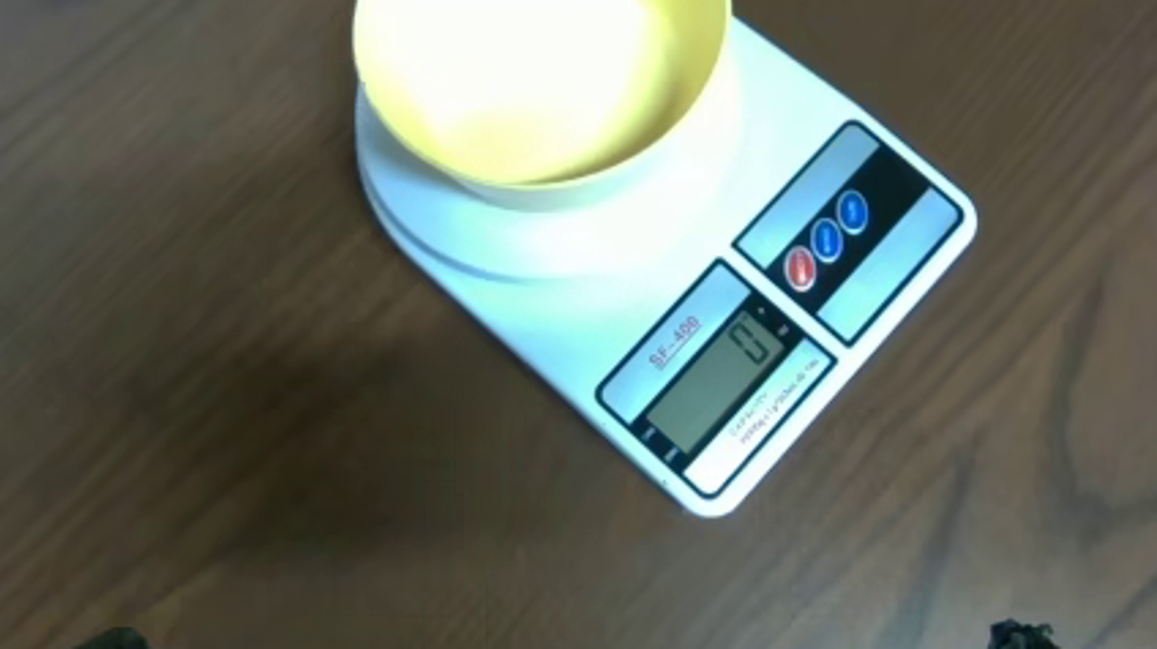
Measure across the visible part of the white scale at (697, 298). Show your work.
Actual size ≈ 15.1 cm
Edge pixels: (510, 345), (774, 48)
Apparent size = √((774 - 510)² + (345 - 48)²) = 397 px
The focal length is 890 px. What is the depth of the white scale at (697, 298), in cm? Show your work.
Distance = focal length × actual size / apparent size = 890 × 15.1 / 397 = 33.9 cm
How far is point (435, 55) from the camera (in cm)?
31.6
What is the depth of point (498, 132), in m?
0.310
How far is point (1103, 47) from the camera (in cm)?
34.7
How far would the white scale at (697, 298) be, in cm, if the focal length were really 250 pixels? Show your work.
Distance = focal length × actual size / apparent size = 250 × 15.1 / 397 = 9.5 cm
